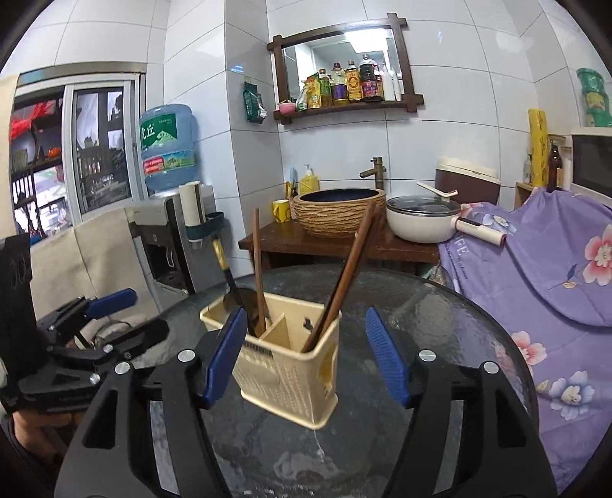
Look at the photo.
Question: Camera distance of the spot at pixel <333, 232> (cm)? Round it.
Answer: Approximately 85cm.

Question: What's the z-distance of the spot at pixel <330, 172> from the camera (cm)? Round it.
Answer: Its depth is about 120cm.

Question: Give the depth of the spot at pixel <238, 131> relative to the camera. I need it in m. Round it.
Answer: 0.93m from the camera.

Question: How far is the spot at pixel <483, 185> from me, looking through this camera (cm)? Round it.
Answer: Its depth is about 70cm.

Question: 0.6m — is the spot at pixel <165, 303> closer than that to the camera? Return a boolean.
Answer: False

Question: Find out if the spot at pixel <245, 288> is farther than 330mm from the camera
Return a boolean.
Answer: False

